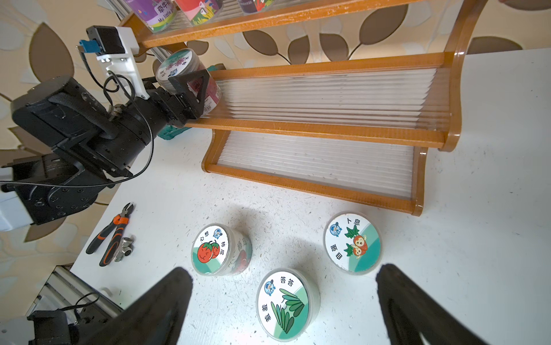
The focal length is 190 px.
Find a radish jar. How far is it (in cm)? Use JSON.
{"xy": [352, 242], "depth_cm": 27.7}
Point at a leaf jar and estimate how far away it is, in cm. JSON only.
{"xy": [283, 304], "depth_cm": 27.2}
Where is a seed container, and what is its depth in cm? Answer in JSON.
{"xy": [176, 66], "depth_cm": 34.5}
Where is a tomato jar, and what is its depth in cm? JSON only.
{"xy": [210, 251], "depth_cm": 34.3}
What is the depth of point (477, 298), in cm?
27.4
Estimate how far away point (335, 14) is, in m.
0.178
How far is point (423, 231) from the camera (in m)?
0.327
